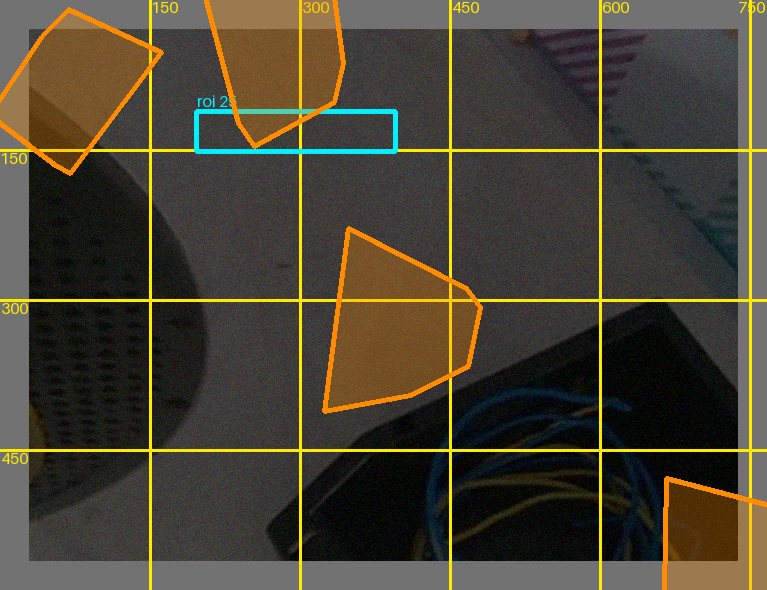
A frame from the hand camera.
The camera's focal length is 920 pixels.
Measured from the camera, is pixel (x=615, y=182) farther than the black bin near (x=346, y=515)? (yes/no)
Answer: yes
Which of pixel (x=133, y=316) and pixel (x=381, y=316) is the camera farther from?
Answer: pixel (x=381, y=316)
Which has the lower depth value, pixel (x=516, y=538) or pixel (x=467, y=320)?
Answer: pixel (x=516, y=538)
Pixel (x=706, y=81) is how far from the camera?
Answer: 50.6cm
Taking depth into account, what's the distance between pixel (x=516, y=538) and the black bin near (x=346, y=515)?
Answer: 8.0cm
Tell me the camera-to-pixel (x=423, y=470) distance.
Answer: 37.3cm
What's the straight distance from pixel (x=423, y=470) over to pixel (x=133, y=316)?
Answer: 25.4cm
